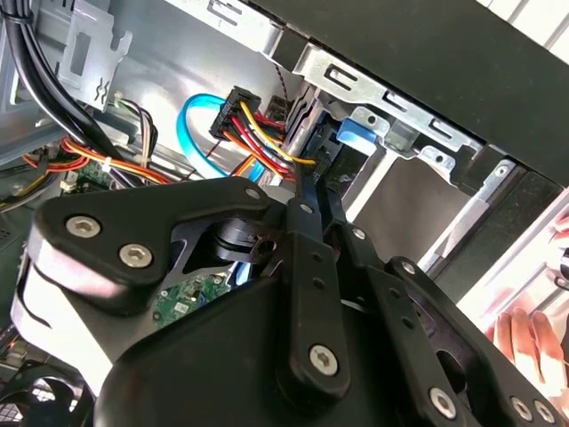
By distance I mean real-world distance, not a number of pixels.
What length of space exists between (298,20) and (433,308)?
0.102m

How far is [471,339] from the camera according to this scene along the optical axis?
3.66 inches

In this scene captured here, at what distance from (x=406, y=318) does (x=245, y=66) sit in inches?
9.98

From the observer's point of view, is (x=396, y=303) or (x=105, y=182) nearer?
(x=396, y=303)

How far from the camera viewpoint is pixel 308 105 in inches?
6.72

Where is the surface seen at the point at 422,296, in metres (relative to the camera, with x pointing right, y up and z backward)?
(0.042, -0.026, -0.106)

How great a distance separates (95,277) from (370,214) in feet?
0.845

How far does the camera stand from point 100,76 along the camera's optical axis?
0.764 feet

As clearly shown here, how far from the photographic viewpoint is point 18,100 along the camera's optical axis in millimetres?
203

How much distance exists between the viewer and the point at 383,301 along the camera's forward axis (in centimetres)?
8.8

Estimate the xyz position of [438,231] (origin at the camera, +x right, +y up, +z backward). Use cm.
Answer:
(7.5, -1.0, -16.9)

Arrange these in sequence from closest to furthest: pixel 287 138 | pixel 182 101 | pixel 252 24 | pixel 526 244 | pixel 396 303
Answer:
pixel 396 303, pixel 252 24, pixel 287 138, pixel 182 101, pixel 526 244

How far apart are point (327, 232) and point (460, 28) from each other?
0.084 m

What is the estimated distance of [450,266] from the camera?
16.1 cm

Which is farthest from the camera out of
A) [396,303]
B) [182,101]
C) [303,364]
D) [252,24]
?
[182,101]

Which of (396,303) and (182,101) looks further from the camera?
(182,101)

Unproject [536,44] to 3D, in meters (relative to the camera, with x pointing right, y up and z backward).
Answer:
(0.088, 0.058, -0.121)

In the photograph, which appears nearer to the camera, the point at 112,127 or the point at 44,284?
the point at 44,284

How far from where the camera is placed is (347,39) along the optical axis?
120 mm

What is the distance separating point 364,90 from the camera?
0.433ft

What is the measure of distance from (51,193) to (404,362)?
0.358 metres

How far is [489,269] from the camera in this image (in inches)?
6.32

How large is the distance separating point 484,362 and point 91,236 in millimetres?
95
